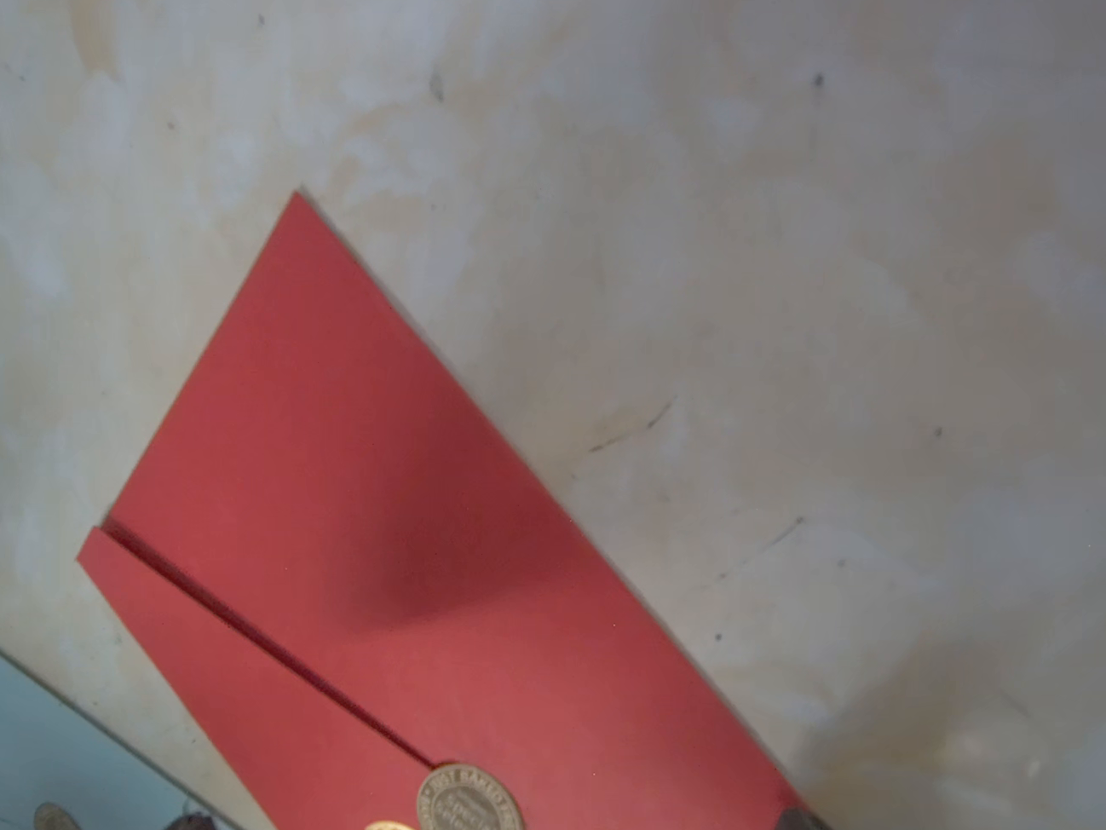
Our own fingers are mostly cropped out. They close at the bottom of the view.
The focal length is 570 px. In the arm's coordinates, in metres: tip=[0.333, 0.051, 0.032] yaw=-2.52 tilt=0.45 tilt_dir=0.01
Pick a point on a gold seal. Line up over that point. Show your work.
Gold seal: at (472, 826)
Where the gripper would land: (541, 751)
Offset right in the picture ~ -0.015 m
Offset up in the picture ~ -0.021 m
Picture right, in the arm's axes = (cos(yaw), sin(yaw)) = (cos(-2.52), sin(-2.52)) = (-0.813, -0.582)
Picture up, in the arm's axes = (-sin(yaw), cos(yaw)) = (0.582, -0.813)
Move = offset right * picture right + offset up * picture up = -0.015 * (-0.813, -0.582) + (-0.021) * (0.582, -0.813) = (0.000, 0.026) m
New position = tip + move = (0.333, 0.051) + (0.000, 0.026) = (0.333, 0.077) m
Length of the move = sqrt(0.000**2 + 0.026**2) = 0.026 m
Lined up to begin with (within 0.02 m)? 0.026 >= 0.02, so no
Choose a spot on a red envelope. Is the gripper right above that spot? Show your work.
Red envelope: at (382, 616)
Where the gripper would land: (541, 751)
Offset right in the picture ~ -0.035 m
Offset up in the picture ~ 0.021 m
Picture right, in the arm's axes = (cos(yaw), sin(yaw)) = (cos(-2.52), sin(-2.52)) = (-0.813, -0.582)
Picture up, in the arm's axes = (-sin(yaw), cos(yaw)) = (0.582, -0.813)
Move = offset right * picture right + offset up * picture up = -0.035 * (-0.813, -0.582) + 0.021 * (0.582, -0.813) = (0.041, 0.003) m
New position = tip + move = (0.333, 0.051) + (0.041, 0.003) = (0.374, 0.054) m
Length of the move = sqrt(0.041**2 + 0.003**2) = 0.041 m
Lined up (within 0.02 m)? 0.041 >= 0.02, so no
